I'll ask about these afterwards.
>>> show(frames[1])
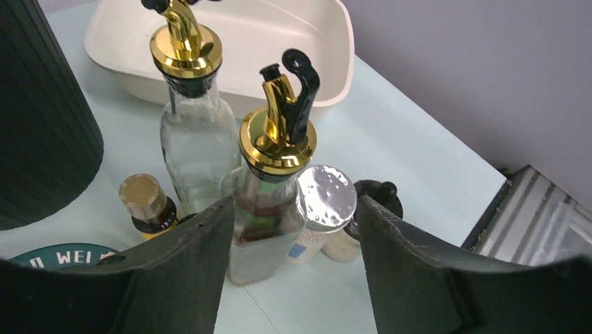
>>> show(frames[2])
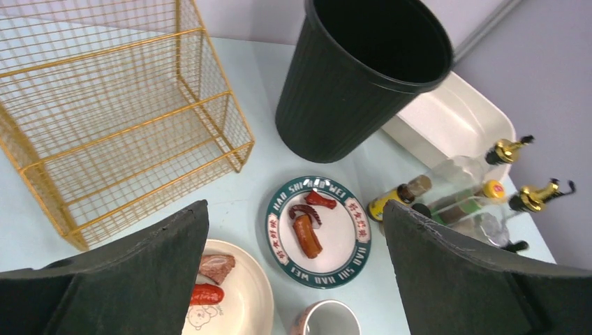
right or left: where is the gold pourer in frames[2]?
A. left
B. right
B
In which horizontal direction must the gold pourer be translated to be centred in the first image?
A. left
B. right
B
